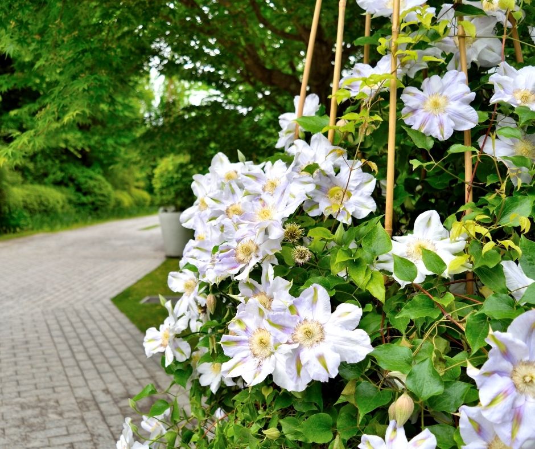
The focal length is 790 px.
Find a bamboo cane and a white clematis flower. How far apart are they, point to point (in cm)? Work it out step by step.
Bamboo cane: at (466, 135), depth ~ 124.9 cm
White clematis flower: at (321, 339), depth ~ 117.0 cm
Difference in the image plane ~ 38.9 cm
Depth difference = 124.9 - 117.0 = 7.9 cm
Distance = sqrt(difference in the image plane**2 + depth difference**2) = sqrt(38.9**2 + 7.9**2) = 39.7 cm
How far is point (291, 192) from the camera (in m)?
1.240
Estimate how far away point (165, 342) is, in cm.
136.0
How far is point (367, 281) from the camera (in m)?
1.197
